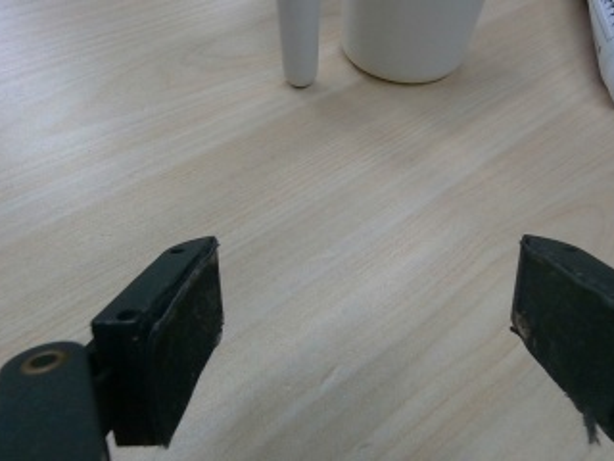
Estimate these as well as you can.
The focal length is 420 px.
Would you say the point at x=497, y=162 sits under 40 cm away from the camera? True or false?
True.

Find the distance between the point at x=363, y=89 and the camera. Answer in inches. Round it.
9 in.

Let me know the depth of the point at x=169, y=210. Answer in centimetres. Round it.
17 cm.

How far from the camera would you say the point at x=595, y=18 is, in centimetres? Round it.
23 cm.

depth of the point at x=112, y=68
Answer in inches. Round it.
9 in.

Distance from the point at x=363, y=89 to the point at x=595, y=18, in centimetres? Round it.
15 cm.

